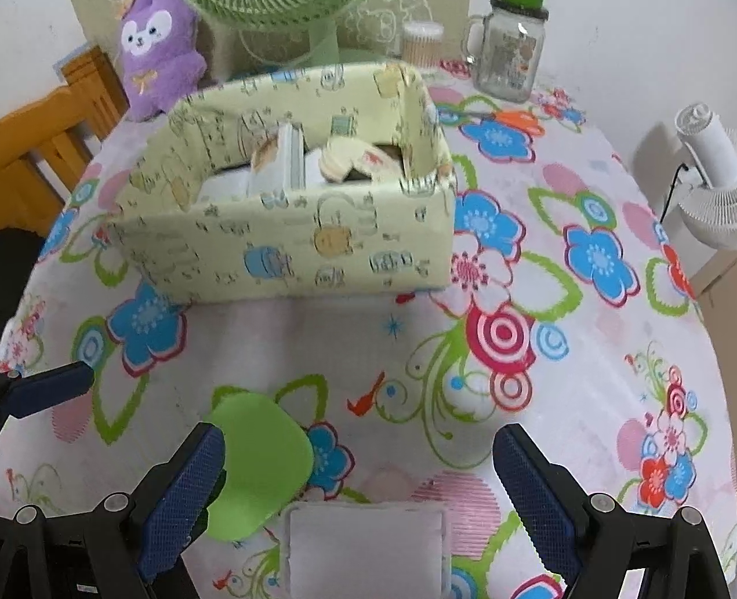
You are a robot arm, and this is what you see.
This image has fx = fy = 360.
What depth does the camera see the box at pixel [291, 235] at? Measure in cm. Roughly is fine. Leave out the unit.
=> 18
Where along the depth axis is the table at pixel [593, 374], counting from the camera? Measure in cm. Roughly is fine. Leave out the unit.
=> 21
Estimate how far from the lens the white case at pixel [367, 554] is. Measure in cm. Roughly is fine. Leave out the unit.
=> 14
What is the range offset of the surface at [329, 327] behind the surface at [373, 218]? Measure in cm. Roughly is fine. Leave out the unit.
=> 6
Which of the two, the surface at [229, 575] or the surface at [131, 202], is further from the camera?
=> surface at [131, 202]
